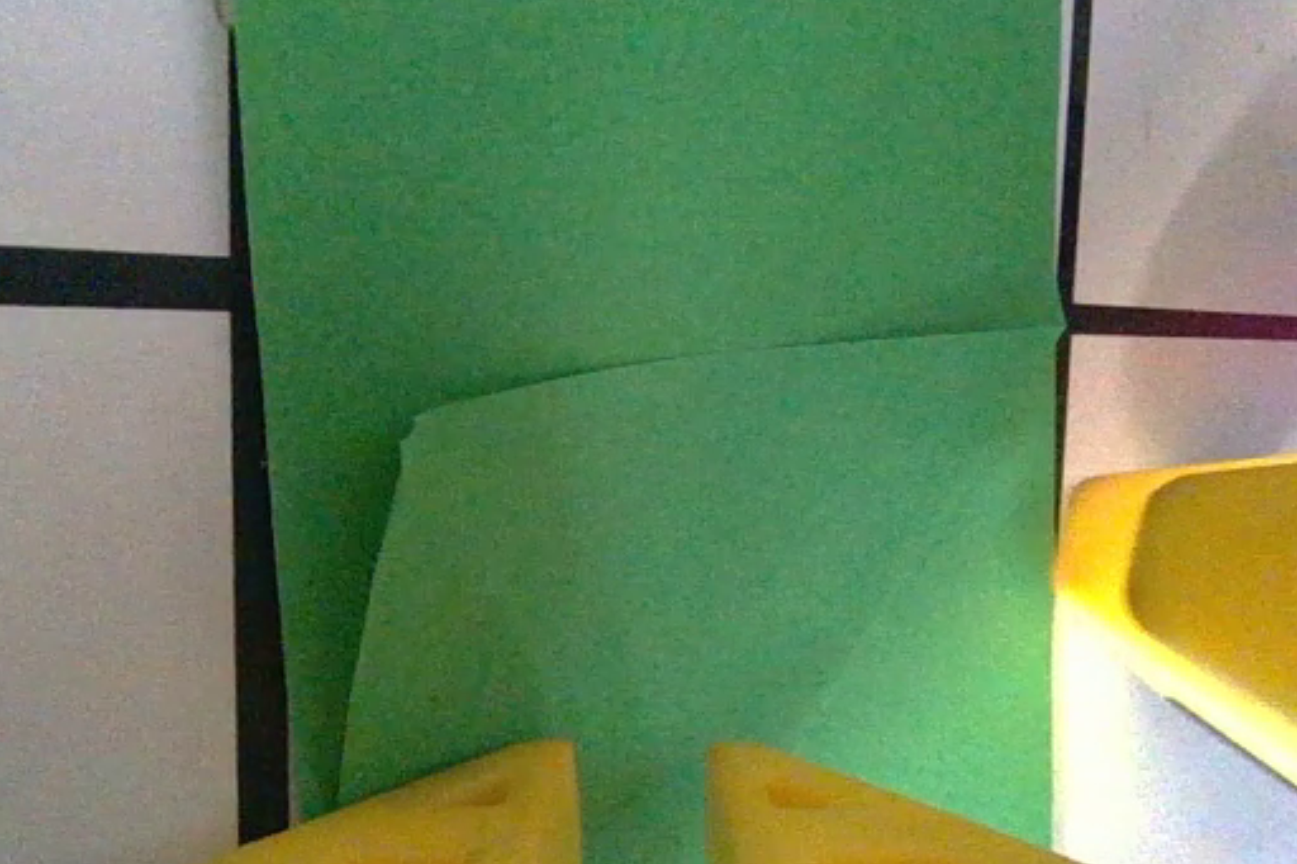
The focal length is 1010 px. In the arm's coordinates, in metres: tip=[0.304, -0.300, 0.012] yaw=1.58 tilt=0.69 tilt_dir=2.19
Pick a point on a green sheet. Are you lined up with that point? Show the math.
Green sheet: pixel (771, 546)
Where the gripper would land if lowered straight down: (612, 775)
Gap right in the image ≈ 0.019 m
Gap up in the image ≈ 0.020 m
Image right, in the arm's axes = (cos(yaw), sin(yaw)) = (cos(1.58), sin(1.58)) = (-0.009, 1.000)
Image up, in the arm's axes = (-sin(yaw), cos(yaw)) = (-1.000, -0.009)
Move = gap right · image right + gap up · image up = 0.019 · (-0.009, 1.000) + 0.020 · (-1.000, -0.009) = (-0.020, 0.019) m
New position = tip + move = (0.304, -0.300) + (-0.020, 0.019) = (0.284, -0.281) m
Distance to move = √((-0.020)² + 0.019²) = 0.028 m
Lined up (within 0.02 m)? 0.028 ≥ 0.02, so no
